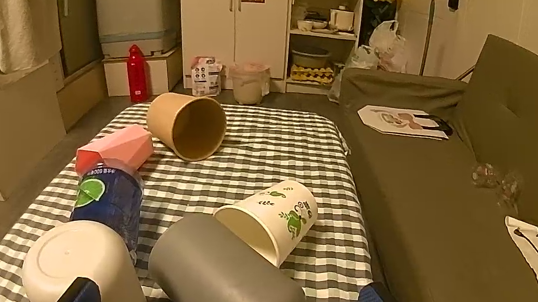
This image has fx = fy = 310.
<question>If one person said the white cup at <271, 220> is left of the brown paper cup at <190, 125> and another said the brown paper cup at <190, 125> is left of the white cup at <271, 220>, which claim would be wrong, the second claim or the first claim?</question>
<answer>the first claim</answer>
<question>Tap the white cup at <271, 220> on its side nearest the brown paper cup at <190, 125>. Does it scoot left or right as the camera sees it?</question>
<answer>right</answer>
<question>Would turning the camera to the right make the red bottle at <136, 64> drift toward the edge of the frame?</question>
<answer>yes</answer>
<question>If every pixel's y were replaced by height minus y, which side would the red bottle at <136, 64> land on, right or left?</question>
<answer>left</answer>
